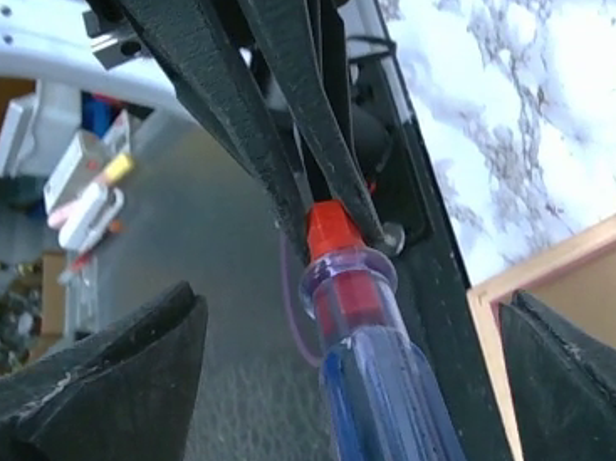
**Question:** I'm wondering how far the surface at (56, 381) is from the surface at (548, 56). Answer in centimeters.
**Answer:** 44.9

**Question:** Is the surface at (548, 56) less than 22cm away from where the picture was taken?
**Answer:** no

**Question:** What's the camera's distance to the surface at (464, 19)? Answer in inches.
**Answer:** 21.1

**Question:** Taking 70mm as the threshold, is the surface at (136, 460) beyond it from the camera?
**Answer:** yes

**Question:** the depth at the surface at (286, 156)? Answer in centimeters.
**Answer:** 15.6

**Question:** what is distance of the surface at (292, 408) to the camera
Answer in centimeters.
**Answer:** 55.5

